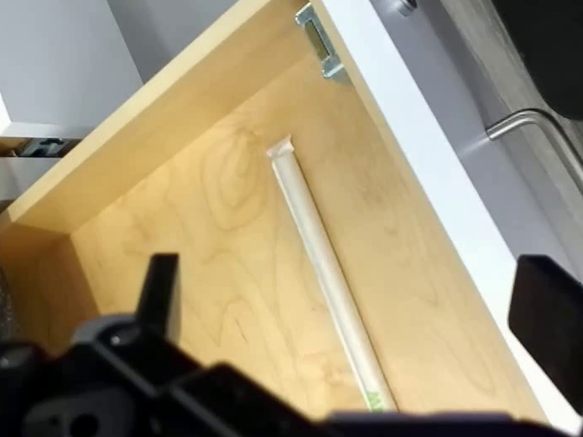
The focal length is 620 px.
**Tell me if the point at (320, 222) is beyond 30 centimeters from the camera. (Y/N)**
Y.

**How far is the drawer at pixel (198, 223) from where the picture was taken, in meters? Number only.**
0.461

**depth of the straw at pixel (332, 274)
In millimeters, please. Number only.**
402

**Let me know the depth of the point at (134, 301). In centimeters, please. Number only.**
50.1

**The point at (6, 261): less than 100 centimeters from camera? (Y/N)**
Y.

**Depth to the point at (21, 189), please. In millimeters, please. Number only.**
462

